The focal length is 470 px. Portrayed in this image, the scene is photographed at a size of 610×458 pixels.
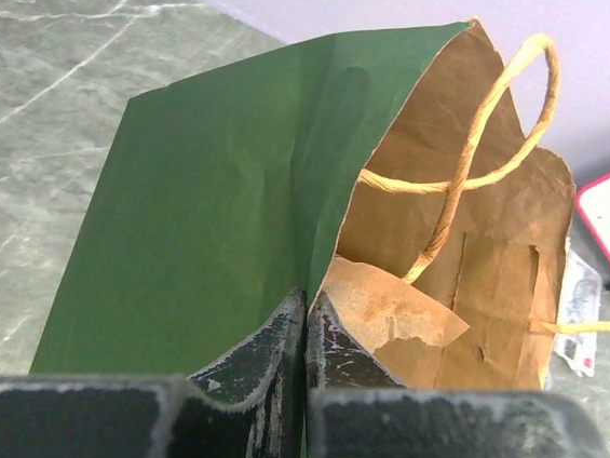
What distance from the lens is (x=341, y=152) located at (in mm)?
138

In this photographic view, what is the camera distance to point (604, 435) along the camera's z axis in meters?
0.608

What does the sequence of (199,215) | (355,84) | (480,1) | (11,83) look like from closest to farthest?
(355,84), (199,215), (11,83), (480,1)

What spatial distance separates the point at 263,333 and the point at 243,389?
3.1cm

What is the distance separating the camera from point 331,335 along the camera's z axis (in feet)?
0.337

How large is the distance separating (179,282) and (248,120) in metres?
0.068

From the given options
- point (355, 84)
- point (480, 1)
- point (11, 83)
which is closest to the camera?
point (355, 84)

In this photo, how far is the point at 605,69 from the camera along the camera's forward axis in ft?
1.841

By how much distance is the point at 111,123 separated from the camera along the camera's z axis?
18.02 inches

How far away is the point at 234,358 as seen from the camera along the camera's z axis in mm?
91

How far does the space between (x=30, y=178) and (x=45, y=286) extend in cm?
9.6

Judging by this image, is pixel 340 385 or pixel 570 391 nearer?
pixel 340 385

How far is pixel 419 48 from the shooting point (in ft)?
0.450

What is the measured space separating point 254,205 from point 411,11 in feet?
1.519

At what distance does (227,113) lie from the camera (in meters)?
0.192

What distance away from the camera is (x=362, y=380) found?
0.079 meters

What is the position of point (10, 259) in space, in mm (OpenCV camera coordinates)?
(-237, 25, 383)

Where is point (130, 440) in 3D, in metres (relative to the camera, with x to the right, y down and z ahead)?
(-0.012, 0.014, 0.032)

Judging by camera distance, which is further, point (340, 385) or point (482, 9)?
point (482, 9)

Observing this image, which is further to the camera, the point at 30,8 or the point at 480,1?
the point at 480,1

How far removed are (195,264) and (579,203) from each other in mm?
678

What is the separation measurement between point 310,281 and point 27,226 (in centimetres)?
35.2

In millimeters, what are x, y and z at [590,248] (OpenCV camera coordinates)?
(463, 32, 729)
